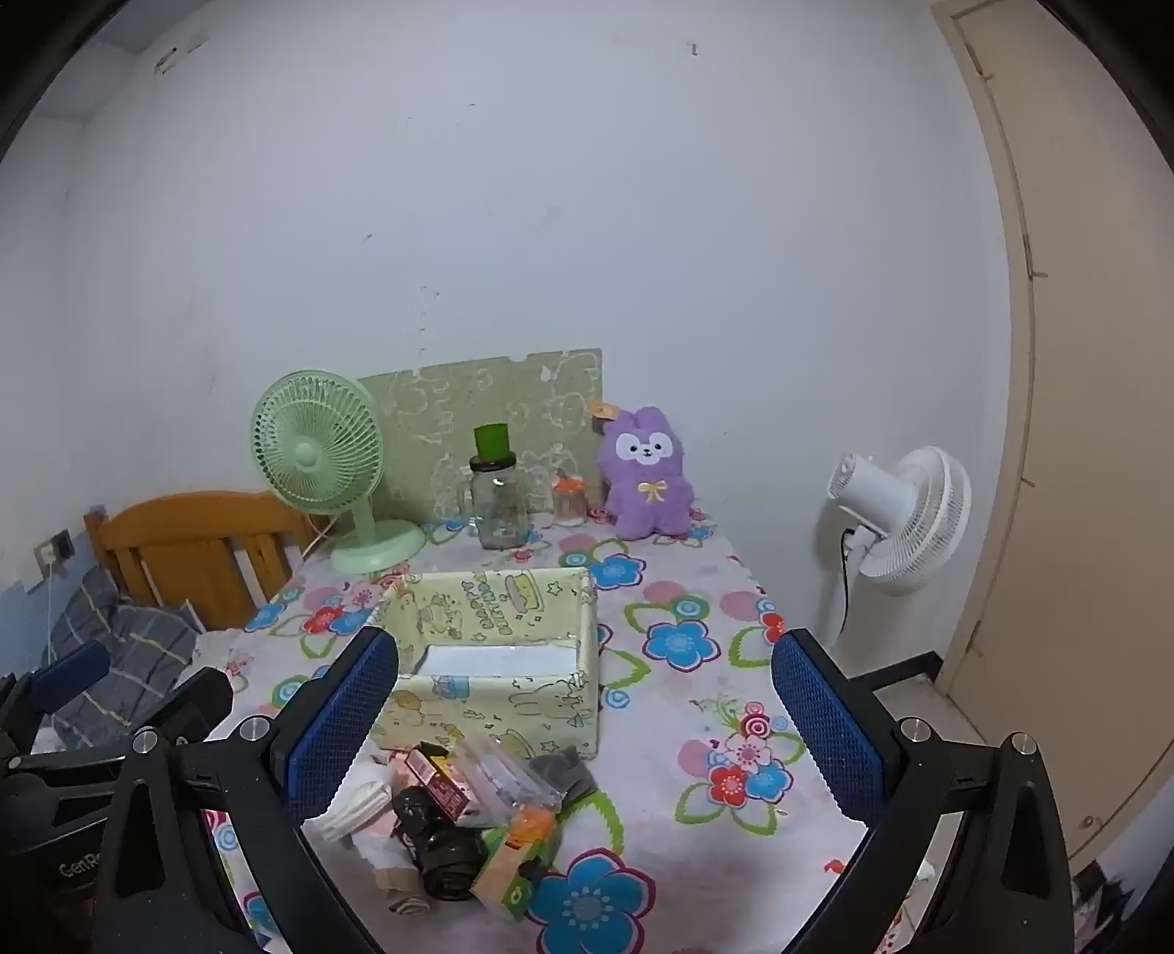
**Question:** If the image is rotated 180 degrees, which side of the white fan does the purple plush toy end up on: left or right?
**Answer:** Right.

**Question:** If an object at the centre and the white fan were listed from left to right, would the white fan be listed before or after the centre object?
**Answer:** After.

